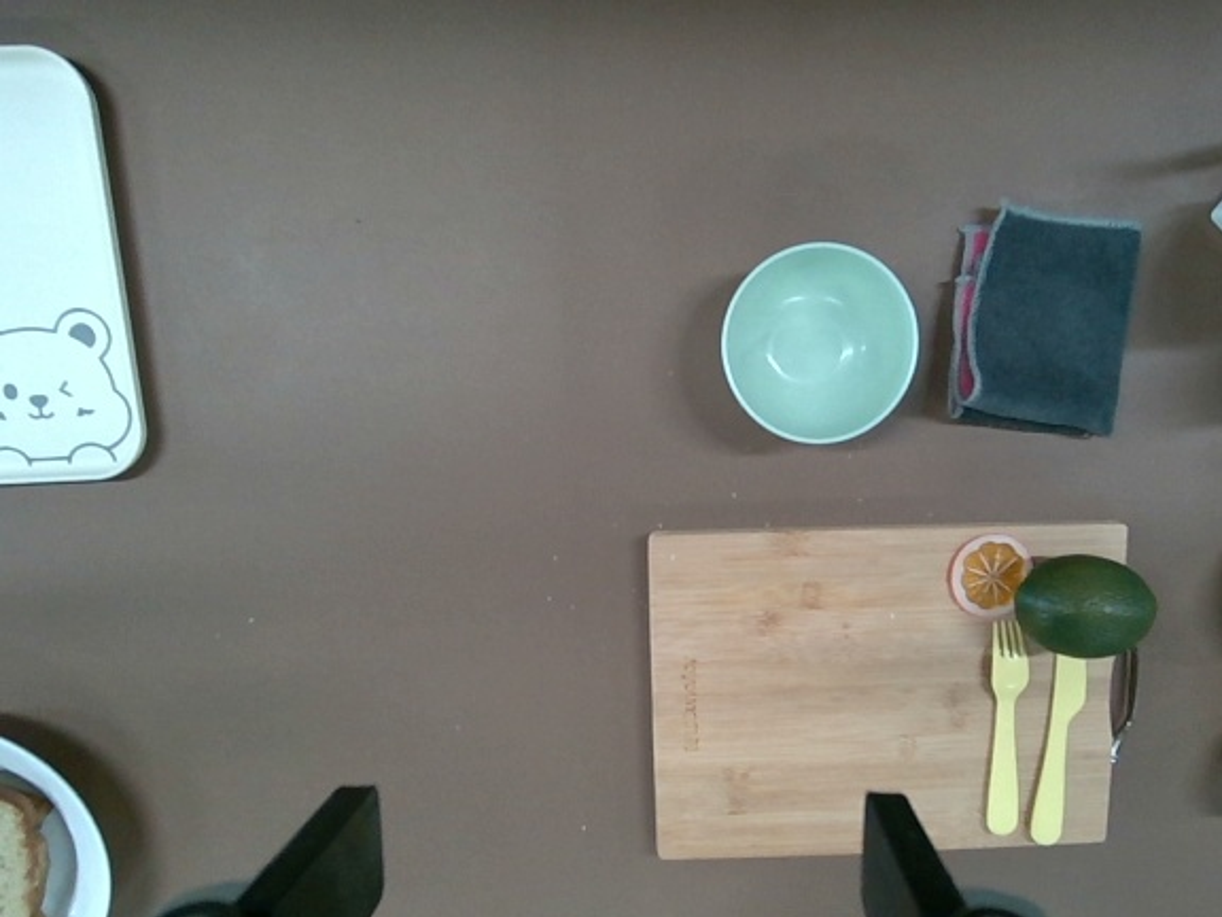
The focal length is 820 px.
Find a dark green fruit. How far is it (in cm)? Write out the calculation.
Position in the image: (1087, 606)
Edges: (1085, 555), (1085, 656)
Apparent size = 656 - 555 = 101 px
Actual size: about 6.4 cm
Depth = focal length * actual size / apparent size = 820 * 6.4 / 101 = 52.0 cm
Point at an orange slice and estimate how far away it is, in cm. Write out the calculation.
Position in the image: (991, 563)
Edges: (969, 609), (1005, 534)
Apparent size = sqrt((1005 - 969)^2 + (609 - 534)^2) = 83 px
Actual size: about 5.6 cm
Depth = focal length * actual size / apparent size = 820 * 5.6 / 83 = 55.3 cm
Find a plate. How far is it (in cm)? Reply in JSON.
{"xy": [77, 901], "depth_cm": 56.8}
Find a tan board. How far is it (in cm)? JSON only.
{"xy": [817, 663], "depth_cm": 56.6}
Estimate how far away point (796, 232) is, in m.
0.535
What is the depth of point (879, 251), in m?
0.538
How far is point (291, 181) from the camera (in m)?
0.524
